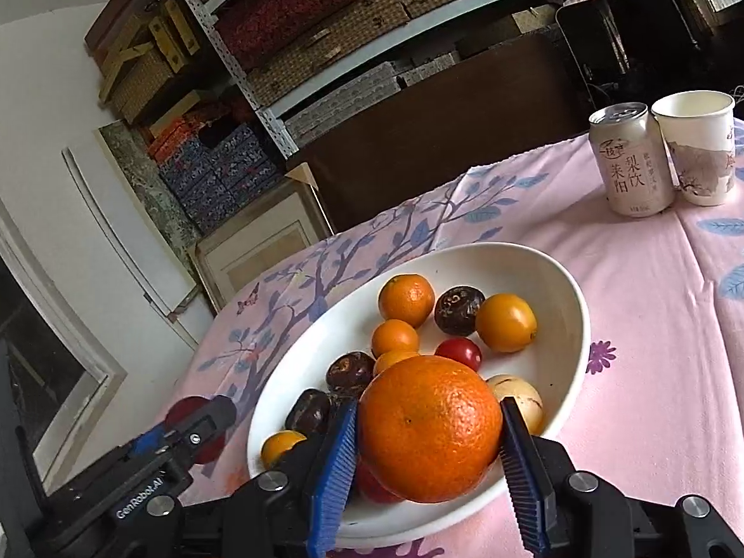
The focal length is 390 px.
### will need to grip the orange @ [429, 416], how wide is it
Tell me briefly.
4.0 cm, roughly.

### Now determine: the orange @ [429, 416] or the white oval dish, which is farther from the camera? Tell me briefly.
The white oval dish lies farther out.

